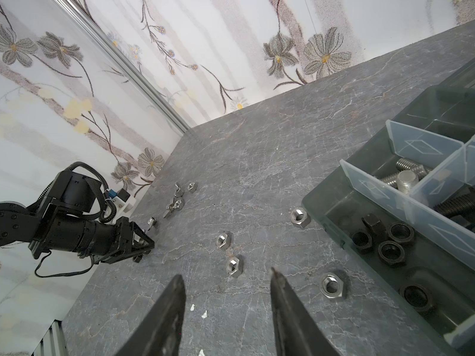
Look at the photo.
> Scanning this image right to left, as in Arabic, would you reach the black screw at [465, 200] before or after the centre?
before
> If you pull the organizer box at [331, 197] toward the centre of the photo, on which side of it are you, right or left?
left
